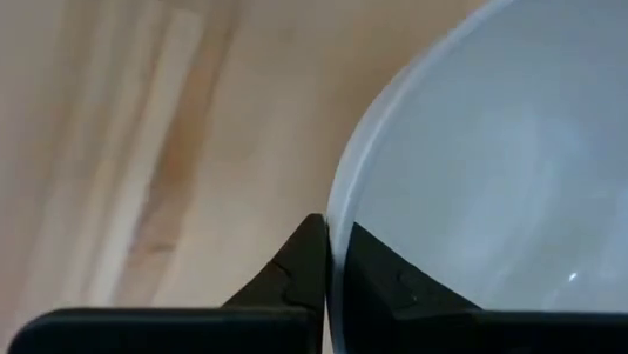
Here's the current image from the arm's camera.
What depth does the camera see the point at (59, 226) at?
a) 6 centimetres
b) 13 centimetres
=> b)
How distant is the point at (393, 193) from the point at (186, 299)?
a) 9 centimetres
b) 17 centimetres
=> a)
How long would a straight line from the point at (59, 226) to the point at (547, 128) be?
a) 32 centimetres
b) 17 centimetres
=> b)
How far from the point at (314, 293) is the point at (464, 147)?
a) 1 centimetre
b) 9 centimetres
c) 3 centimetres
d) 5 centimetres
=> b)
Tell which is farther away: the point at (314, 293) or the point at (547, 128).
a) the point at (547, 128)
b) the point at (314, 293)
=> a)
Checking: how far is the point at (393, 193) from my camera right now?
a) 21 centimetres
b) 12 centimetres
=> b)
In this image, is the point at (186, 299) over 8.3 centimetres away from the camera?
a) No
b) Yes
=> b)
